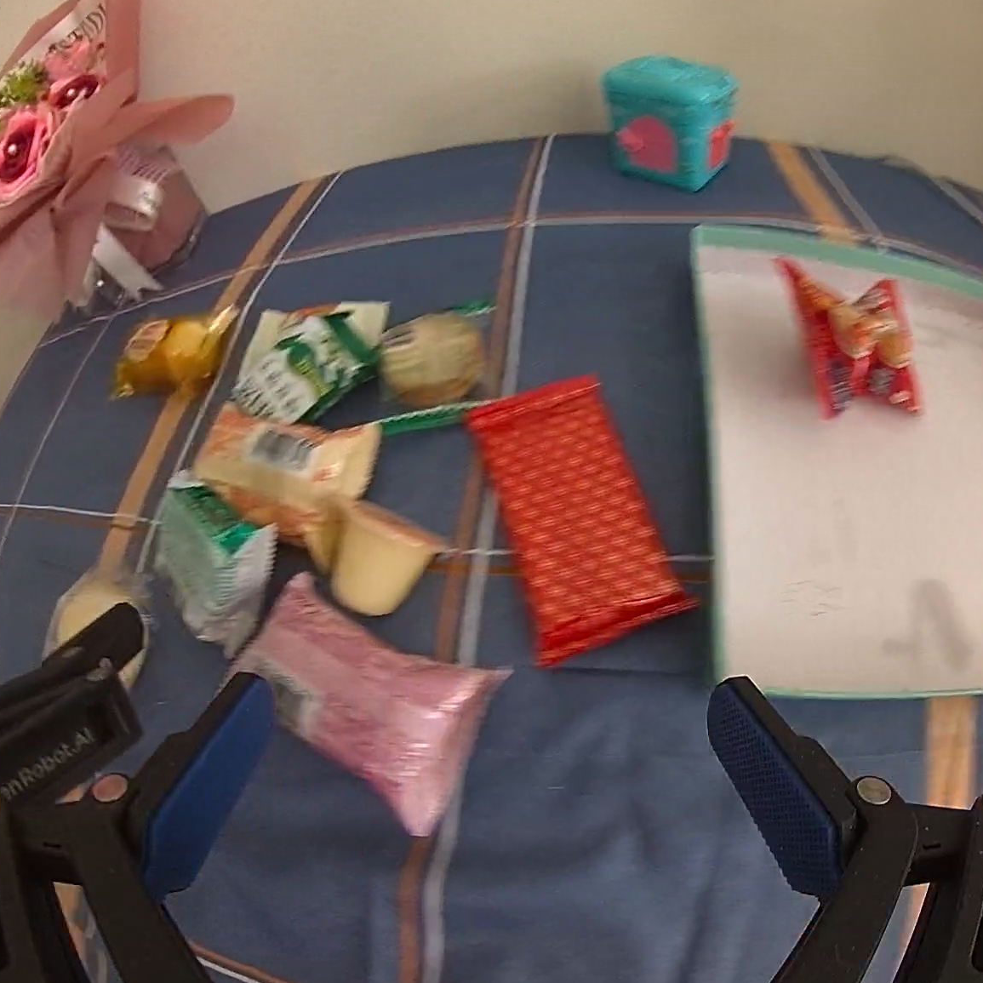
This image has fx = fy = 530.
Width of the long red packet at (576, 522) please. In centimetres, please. 5.7 centimetres
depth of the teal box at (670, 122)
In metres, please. 0.249 metres
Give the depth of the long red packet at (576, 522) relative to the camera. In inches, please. 7.9 inches
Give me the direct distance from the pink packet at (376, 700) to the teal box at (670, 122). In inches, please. 14.3 inches
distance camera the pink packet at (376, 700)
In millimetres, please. 163 millimetres
